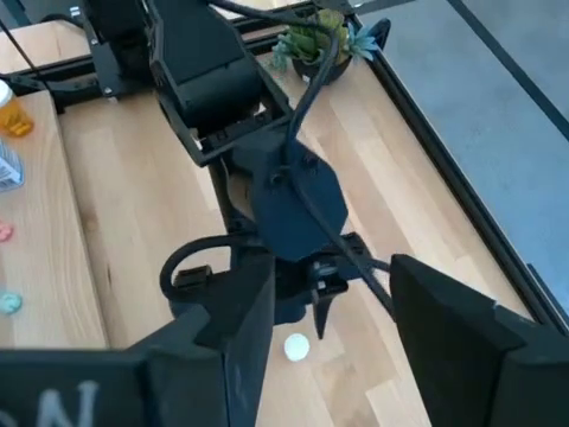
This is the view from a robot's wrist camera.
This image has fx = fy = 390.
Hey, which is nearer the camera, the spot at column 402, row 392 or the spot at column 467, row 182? the spot at column 402, row 392
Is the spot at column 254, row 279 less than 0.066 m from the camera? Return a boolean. false
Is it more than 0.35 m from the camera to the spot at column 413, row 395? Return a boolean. true
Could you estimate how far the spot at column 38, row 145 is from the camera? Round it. roughly 0.51 m
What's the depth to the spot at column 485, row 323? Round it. roughly 0.07 m
